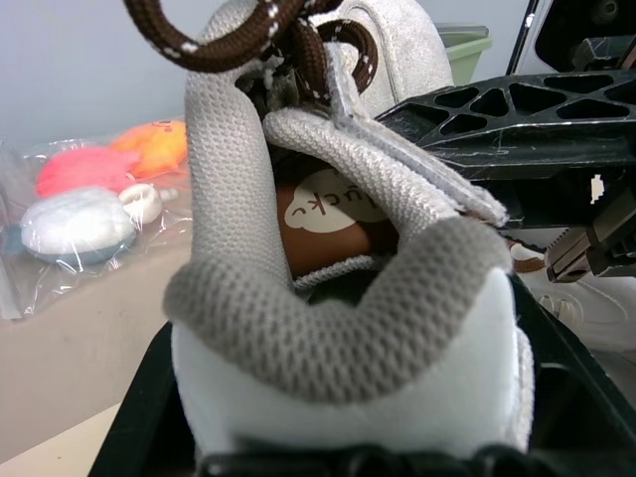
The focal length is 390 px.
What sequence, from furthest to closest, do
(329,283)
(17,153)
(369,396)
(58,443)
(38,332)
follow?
(17,153) > (38,332) > (58,443) > (329,283) > (369,396)

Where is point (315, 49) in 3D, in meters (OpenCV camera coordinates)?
(0.000, -0.033, 0.066)

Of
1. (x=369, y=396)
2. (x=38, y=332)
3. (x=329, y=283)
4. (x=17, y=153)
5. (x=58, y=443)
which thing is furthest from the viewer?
(x=17, y=153)

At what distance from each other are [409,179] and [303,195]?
0.87 inches

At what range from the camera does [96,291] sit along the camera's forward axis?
316mm

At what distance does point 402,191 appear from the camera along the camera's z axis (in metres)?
0.061

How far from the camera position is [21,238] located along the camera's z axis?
32.5 cm

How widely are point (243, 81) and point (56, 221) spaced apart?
0.323 metres

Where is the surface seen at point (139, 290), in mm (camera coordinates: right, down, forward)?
(-146, 41, 320)

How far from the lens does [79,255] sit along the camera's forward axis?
318 millimetres

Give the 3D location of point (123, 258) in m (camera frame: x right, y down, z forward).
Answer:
(-0.168, 0.016, 0.338)

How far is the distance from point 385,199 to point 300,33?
3.1cm

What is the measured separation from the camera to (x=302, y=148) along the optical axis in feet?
0.225

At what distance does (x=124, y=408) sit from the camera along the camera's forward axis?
0.062m

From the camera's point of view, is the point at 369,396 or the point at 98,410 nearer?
the point at 369,396

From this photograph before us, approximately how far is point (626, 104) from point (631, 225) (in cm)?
2.6

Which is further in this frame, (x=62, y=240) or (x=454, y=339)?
(x=62, y=240)

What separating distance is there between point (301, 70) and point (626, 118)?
0.063 m

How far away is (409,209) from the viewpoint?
6.1cm

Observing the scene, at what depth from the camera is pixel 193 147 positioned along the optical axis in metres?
0.064

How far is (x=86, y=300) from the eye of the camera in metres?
0.307

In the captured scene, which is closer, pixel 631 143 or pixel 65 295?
pixel 631 143

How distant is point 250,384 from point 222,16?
0.195ft
